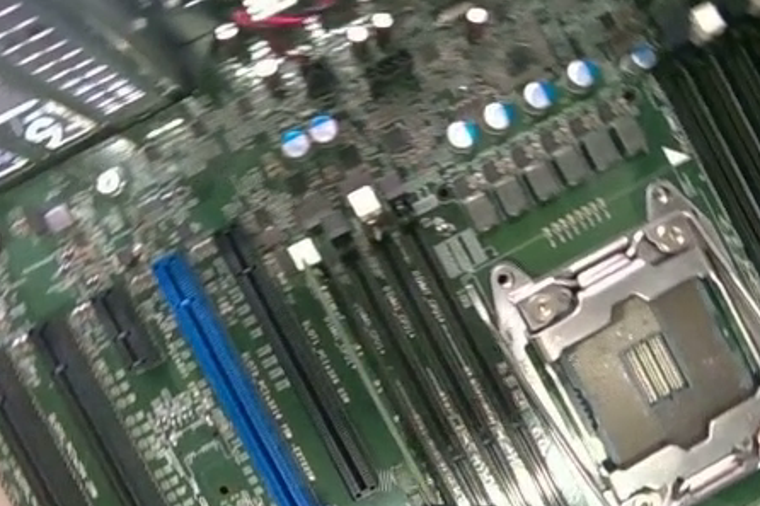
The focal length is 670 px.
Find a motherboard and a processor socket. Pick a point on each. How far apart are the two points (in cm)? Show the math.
Motherboard: pixel (520, 234), depth ≈ 20.9 cm
Processor socket: pixel (644, 350), depth ≈ 20.9 cm
Gap in the image plane ≈ 5.3 cm
Depth gap = 20.9 − 20.9 = 0.0 cm
Distance = √(gap in the image plane² + depth gap²) = √(5.3² + 0.0²) = 5.3 cm
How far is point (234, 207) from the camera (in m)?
0.205
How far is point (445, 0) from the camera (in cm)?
20.9
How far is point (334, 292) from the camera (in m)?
0.205
